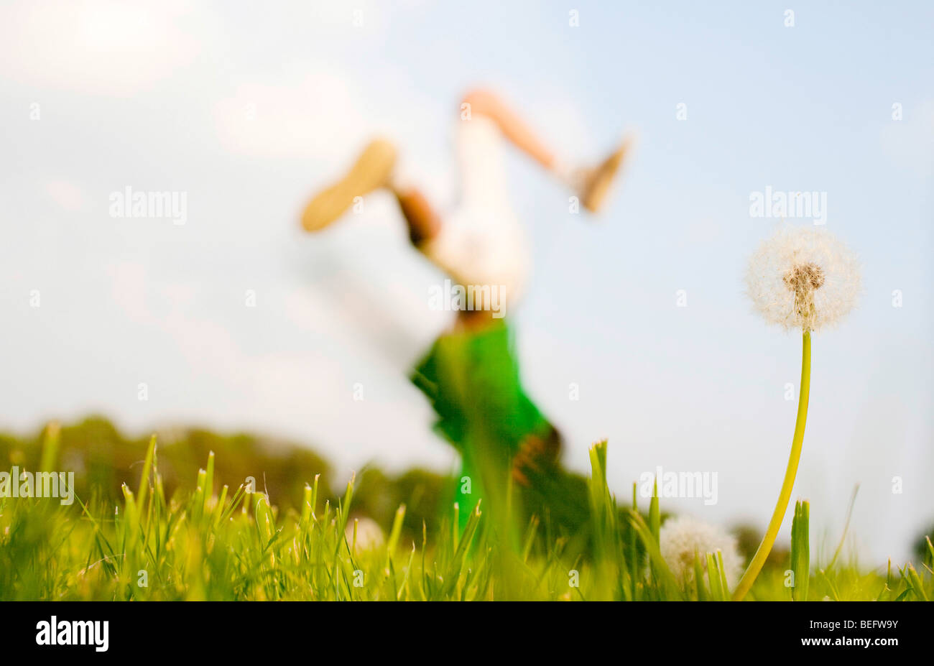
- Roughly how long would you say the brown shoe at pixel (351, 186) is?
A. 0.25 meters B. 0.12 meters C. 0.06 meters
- A. 0.25 meters
